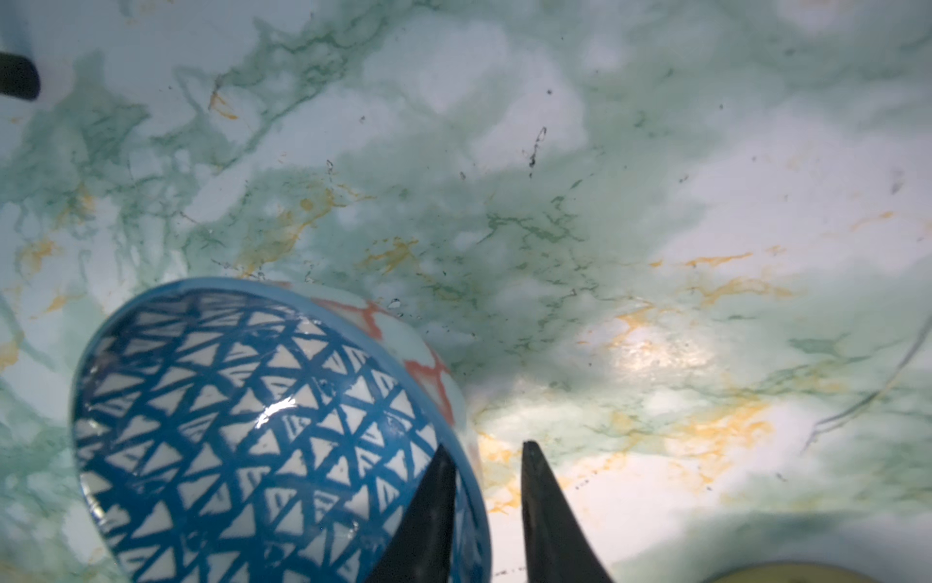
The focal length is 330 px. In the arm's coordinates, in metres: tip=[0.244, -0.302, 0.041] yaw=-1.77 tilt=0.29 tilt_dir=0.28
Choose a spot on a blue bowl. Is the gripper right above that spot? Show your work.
Blue bowl: at (257, 432)
Spot straight below the gripper: (492, 396)
Error right in the picture ≈ -0.090 m
Error up in the picture ≈ -0.012 m
Picture right, in the arm's axes = (cos(yaw), sin(yaw)) = (cos(-1.77), sin(-1.77)) = (-0.198, -0.980)
Picture up, in the arm's axes = (-sin(yaw), cos(yaw)) = (0.980, -0.198)
Move = error right × picture right + error up × picture up = -0.090 × (-0.198, -0.980) + (-0.012) × (0.980, -0.198) = (0.006, 0.091) m
New position = tip + move = (0.244, -0.302) + (0.006, 0.091) = (0.250, -0.211) m
Length of the move = √(0.006² + 0.091²) = 0.091 m
Lined up (within 0.02 m)? 0.091 ≥ 0.02, so no
